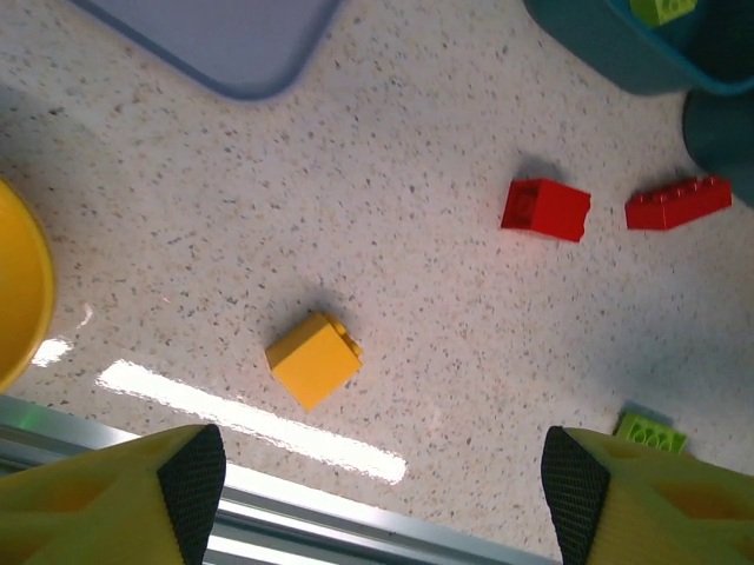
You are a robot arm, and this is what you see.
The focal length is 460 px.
Query: What horizontal direction, left or right, takes the green studded plastic brick at (637, 429) to the yellow lego at (312, 359) in this picture?
Result: left
Query: Please say whether the yellow lego at (312, 359) is narrow enough for gripper fingers that open to 2.6 cm. (yes/no)
Result: no
Query: camera-relative depth of the green studded plastic brick at (637, 429) versus the yellow lego at (312, 359): farther or closer?
Result: farther
